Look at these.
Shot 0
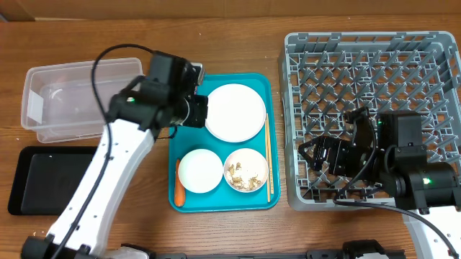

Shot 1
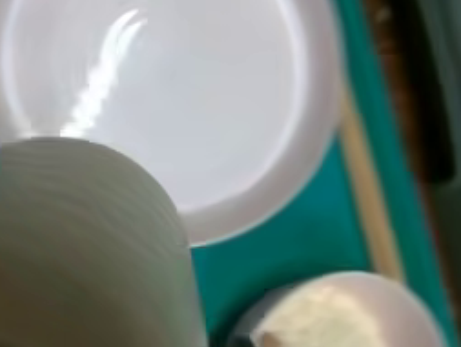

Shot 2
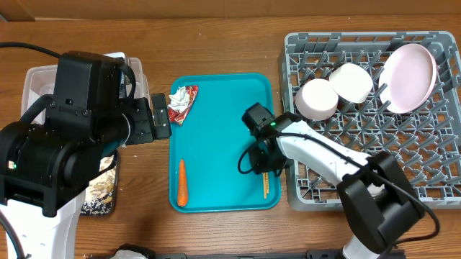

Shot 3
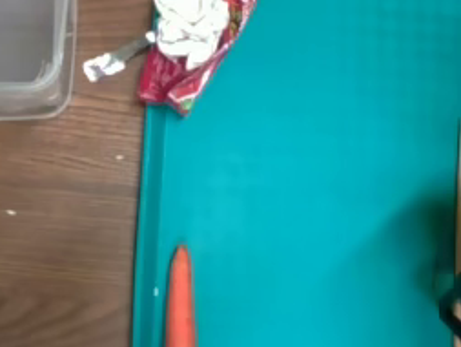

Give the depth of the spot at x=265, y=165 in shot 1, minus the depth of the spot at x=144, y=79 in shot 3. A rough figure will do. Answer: -129 mm
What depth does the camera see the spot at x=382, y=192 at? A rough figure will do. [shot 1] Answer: About 346 mm
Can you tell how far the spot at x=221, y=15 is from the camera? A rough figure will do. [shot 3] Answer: About 460 mm
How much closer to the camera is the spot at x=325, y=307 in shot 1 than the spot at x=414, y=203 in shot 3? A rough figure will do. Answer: 182 mm
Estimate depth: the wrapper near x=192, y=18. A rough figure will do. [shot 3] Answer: About 453 mm
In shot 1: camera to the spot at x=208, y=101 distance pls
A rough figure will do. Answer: About 310 mm
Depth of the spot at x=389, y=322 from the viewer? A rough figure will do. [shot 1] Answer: About 320 mm
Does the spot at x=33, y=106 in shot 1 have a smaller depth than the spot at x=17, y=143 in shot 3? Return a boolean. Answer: True
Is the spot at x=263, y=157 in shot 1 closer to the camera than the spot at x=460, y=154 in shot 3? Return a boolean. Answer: True
